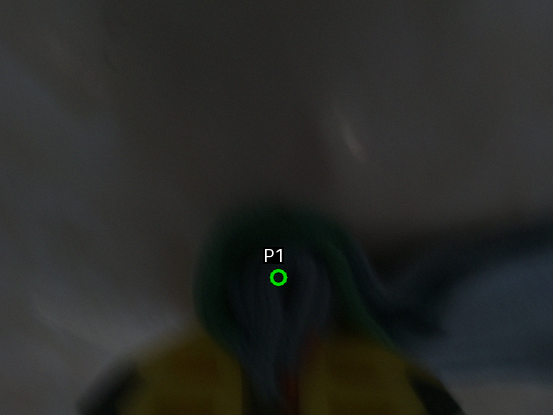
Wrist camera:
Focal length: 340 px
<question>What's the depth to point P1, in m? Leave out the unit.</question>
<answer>0.074</answer>
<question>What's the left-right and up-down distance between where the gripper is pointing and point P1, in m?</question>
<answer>right: 0.001; up: 0.026</answer>
